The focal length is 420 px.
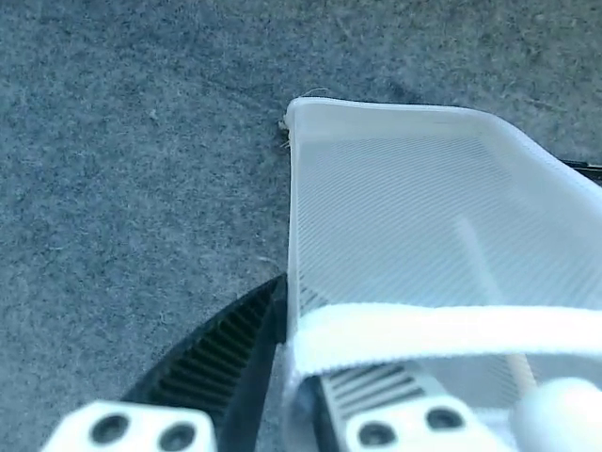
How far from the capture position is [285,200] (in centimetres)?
27.4

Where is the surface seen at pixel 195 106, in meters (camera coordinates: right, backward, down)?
(-0.067, -0.276, -0.077)

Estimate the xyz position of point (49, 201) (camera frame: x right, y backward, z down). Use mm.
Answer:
(-164, -280, -16)

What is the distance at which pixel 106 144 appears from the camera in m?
0.28

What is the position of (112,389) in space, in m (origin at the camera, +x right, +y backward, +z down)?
(-0.122, -0.280, 0.107)

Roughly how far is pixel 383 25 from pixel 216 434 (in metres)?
0.26

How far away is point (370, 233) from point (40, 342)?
0.23 meters

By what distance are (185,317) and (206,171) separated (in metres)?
0.10

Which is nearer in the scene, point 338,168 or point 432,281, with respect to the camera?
point 432,281

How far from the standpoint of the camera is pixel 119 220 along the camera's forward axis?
0.28 metres

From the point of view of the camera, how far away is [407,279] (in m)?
0.21

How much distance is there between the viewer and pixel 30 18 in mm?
278

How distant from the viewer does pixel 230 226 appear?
0.28 metres

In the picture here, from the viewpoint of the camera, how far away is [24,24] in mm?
278

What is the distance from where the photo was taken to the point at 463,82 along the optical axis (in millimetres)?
266

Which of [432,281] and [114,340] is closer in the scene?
[432,281]

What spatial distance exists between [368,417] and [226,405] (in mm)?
27

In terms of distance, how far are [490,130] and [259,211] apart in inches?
5.91

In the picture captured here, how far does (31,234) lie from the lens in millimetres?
281

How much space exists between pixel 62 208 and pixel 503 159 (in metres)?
0.28
